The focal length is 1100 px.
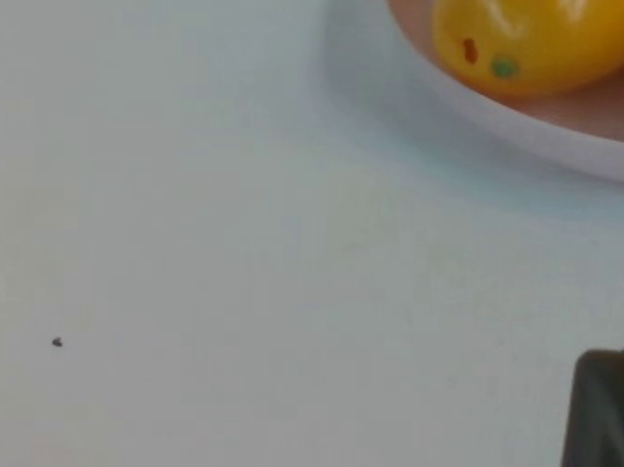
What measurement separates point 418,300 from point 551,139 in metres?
0.059

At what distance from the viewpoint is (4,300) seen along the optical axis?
11.82 inches

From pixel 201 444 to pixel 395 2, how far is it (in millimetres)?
168

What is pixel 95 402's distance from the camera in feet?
0.897

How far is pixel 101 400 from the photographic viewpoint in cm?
27.4

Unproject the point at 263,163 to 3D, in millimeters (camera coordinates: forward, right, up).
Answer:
(334, -15, 21)

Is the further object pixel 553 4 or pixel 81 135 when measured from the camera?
pixel 81 135

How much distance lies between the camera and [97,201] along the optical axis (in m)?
0.327

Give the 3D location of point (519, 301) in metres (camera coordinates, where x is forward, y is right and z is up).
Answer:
(0.288, 0.053, -0.017)

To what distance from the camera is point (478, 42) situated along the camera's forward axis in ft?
1.013

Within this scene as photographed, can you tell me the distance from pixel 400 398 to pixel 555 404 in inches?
1.41

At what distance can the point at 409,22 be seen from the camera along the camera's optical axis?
0.353 m

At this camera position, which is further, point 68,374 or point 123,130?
point 123,130

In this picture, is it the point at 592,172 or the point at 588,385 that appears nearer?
the point at 588,385

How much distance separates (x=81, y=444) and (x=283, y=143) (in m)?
0.119

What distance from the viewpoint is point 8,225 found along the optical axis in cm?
32.2

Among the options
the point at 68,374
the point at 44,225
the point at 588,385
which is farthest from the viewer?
the point at 44,225

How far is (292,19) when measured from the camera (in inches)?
15.32

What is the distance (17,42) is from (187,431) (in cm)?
18.7

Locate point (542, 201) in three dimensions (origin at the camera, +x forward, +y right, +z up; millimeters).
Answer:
(314, 64, 9)

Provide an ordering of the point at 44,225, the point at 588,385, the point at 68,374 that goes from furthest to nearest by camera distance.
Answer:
1. the point at 44,225
2. the point at 68,374
3. the point at 588,385

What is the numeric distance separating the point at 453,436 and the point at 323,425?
0.099 ft

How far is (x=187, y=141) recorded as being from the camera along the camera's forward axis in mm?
344
